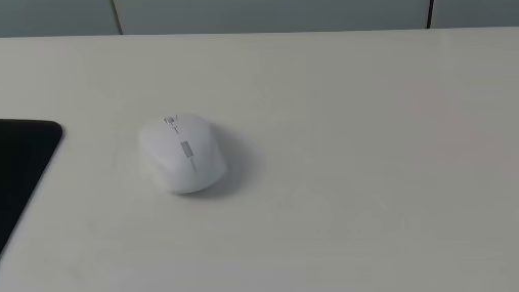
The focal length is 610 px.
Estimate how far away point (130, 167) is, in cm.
51.2
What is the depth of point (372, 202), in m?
0.47
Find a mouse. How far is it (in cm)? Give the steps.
Position in the image: (184, 161)
Endpoints: (167, 115), (194, 191)
Size in pixels = sqrt((194 - 167)^2 + (191 - 115)^2) = 81 px
True size ≈ 6.6 cm
Depth = focal length * true size / size in pixels = 610 * 6.6 / 81 = 49.7 cm
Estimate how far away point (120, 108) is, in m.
0.57
